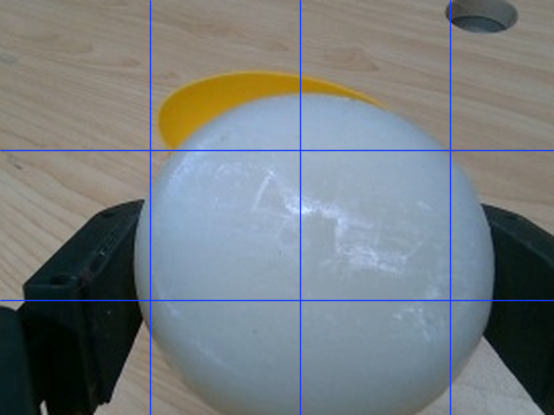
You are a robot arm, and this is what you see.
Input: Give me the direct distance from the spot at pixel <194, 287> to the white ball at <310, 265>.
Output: 1.9 centimetres.
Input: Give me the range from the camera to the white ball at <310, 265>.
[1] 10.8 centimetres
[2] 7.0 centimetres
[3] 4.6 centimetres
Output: 2
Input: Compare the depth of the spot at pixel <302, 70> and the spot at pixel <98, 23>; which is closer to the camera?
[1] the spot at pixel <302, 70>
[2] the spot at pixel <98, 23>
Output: 1
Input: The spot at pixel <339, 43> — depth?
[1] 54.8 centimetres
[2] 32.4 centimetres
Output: 2
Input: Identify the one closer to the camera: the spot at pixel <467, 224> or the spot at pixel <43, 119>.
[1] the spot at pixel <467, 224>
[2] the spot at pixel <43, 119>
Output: 1
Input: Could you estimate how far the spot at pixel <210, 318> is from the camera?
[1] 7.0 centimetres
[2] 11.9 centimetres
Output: 1
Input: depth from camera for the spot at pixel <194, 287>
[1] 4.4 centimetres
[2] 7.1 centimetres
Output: 2
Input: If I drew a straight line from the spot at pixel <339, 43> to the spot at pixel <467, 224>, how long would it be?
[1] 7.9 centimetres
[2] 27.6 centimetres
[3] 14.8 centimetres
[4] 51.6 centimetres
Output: 2
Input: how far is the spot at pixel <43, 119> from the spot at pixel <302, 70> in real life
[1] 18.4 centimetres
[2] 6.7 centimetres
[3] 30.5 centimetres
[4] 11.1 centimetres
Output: 1
